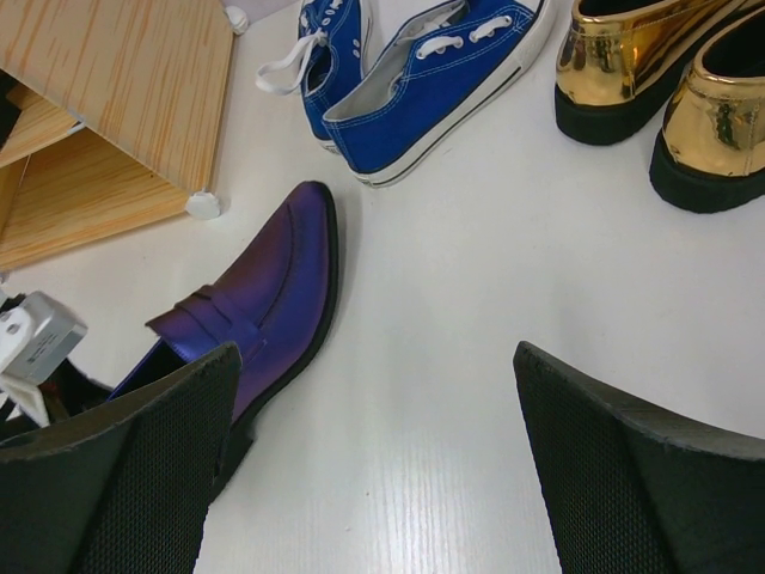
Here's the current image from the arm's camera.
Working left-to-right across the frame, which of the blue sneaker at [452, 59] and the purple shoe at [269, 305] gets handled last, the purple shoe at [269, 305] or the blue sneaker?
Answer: The blue sneaker.
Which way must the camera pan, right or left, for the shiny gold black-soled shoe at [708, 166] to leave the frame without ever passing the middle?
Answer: Left.
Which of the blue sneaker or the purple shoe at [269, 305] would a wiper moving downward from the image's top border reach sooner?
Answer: The blue sneaker.
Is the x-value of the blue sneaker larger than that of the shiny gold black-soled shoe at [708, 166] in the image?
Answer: No.
